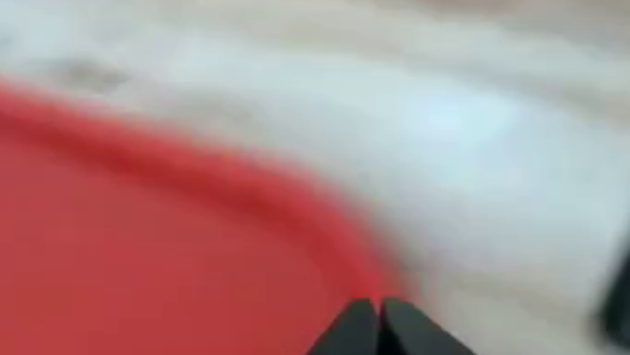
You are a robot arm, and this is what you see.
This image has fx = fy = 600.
Input: Report the point-to-point distance between the surface at 477,274 and the surface at 290,113. Measure in centimeters.
Output: approx. 8.4 centimeters
Input: Which of the surface at 623,52 and the surface at 30,63 is at the greater distance from the camera?
Output: the surface at 30,63
Input: Report the depth value at the surface at 252,145. Measure in centimeters.
Output: approx. 21.6 centimeters
Input: Please tell me the depth of the surface at 85,320 as seen from the camera. Measure in centimeters.
Output: approx. 23.4 centimeters
Input: Is distance camera to the surface at 290,113 smaller than 34 centimeters?
Output: yep
Input: Checking: how far is the surface at 562,244 from my camera right now? Measure in centimeters.
Output: approx. 17.3 centimeters
